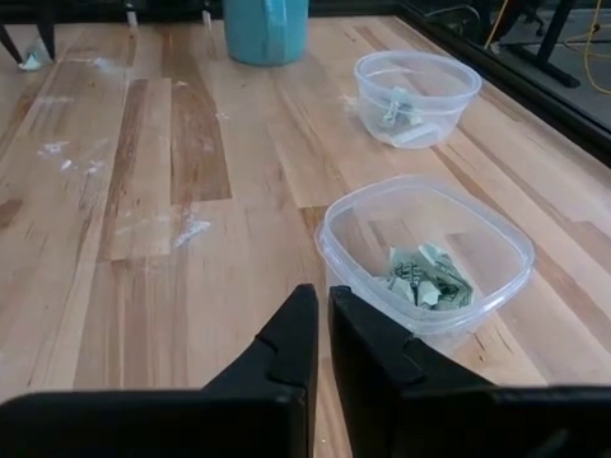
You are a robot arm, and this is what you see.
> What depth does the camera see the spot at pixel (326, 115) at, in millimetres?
Approximately 404mm
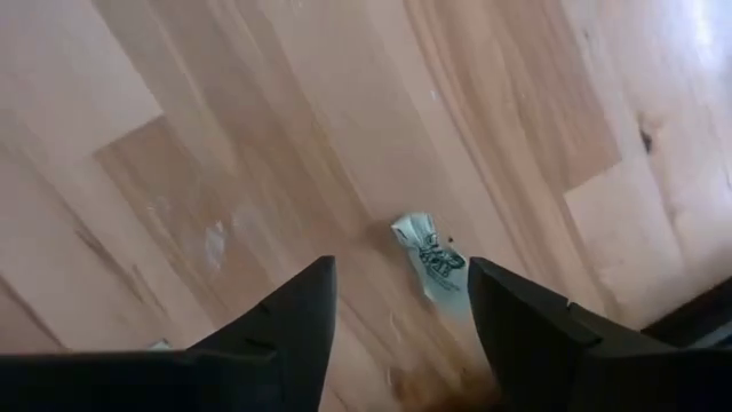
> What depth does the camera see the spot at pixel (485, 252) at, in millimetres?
Approximately 167mm
